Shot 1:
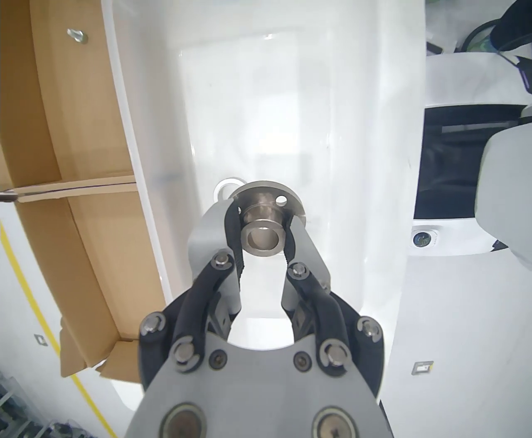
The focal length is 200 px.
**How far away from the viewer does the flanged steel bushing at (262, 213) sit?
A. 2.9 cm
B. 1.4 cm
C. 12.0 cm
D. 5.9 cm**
C

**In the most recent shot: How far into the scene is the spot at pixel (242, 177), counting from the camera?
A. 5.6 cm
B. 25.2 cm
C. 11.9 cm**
B

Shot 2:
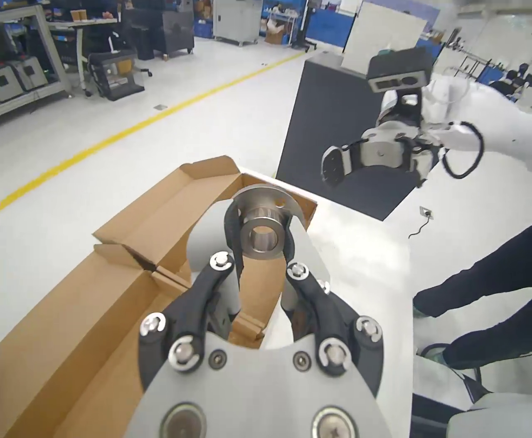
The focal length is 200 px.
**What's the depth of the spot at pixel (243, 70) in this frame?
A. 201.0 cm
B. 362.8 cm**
B

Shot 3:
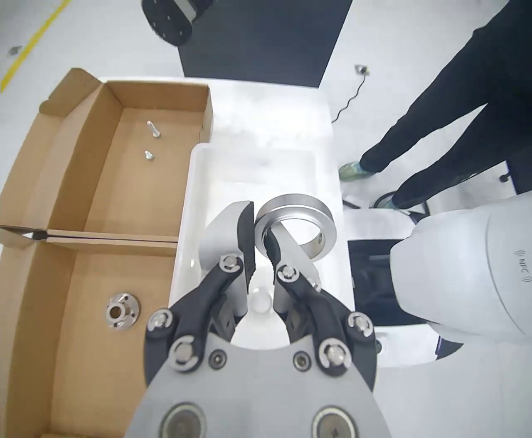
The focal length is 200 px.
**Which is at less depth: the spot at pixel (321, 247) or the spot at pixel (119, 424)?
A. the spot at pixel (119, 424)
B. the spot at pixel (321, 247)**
B

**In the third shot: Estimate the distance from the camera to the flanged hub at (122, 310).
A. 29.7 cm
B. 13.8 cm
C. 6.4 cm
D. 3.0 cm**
A

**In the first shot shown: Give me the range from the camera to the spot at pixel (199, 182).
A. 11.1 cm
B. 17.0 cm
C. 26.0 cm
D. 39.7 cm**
C

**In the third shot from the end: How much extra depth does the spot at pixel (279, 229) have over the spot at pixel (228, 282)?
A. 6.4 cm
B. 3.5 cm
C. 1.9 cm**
B

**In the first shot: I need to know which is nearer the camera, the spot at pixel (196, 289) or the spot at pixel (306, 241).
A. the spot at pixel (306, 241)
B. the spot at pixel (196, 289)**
B

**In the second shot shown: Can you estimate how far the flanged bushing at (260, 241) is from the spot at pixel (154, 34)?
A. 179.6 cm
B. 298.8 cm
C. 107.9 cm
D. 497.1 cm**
D

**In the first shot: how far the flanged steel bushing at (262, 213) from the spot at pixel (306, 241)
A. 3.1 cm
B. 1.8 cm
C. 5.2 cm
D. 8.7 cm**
A

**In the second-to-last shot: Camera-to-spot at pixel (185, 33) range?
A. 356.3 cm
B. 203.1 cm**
A

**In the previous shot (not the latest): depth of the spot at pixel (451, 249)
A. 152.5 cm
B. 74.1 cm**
A

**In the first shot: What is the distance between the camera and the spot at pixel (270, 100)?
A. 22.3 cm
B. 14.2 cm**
A

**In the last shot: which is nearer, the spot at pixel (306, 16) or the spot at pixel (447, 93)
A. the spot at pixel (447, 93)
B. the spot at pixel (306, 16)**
A

